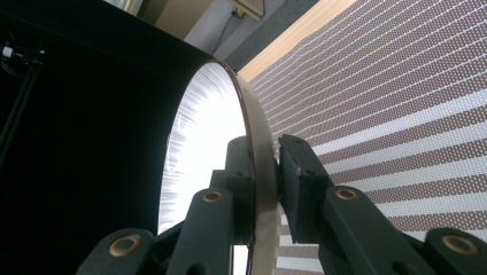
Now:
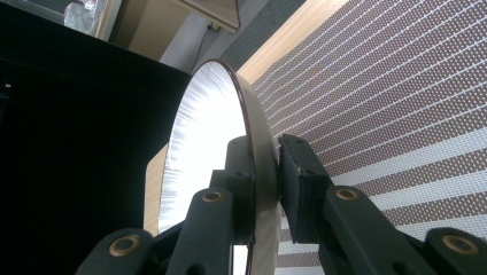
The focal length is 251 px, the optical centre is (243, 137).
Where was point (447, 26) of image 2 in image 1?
[461, 8]
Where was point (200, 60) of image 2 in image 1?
[221, 45]
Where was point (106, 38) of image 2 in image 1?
[134, 12]
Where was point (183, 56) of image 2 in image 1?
[205, 39]
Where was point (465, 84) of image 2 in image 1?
[468, 56]
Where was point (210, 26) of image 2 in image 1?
[235, 13]
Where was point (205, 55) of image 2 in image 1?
[226, 41]
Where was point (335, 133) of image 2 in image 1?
[352, 99]
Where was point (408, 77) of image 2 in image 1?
[421, 51]
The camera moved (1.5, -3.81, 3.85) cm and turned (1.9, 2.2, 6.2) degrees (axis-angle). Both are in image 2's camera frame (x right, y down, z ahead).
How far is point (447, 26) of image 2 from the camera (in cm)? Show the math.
Match in image 1: (461, 8)
Lens distortion: small
With the camera's turn undone = (461, 8) rotated by (-1.9, -2.2, -6.2) degrees = (427, 1)
Disparity in y = 1 - 26 = -25 px
Pixels from centre = 1 - 137 = -136 px
Depth = (focal length · move down - pixels from centre · move ahead) / disparity = (251 · (-3.81) - (-136) · 3.85) / (-25) = (-956.31 - (-523.6)) / (-25) = -432.71 / (-25) = 17.3 cm
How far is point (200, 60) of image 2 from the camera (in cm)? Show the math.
Match in image 1: (221, 45)
Lens distortion: small
With the camera's turn undone = (221, 45) rotated by (-1.9, -2.2, -6.2) degrees = (202, 57)
Disparity in y = 57 - 60 = -3 px, too small to triangulate
Depth by eye ≈ 193.6 cm
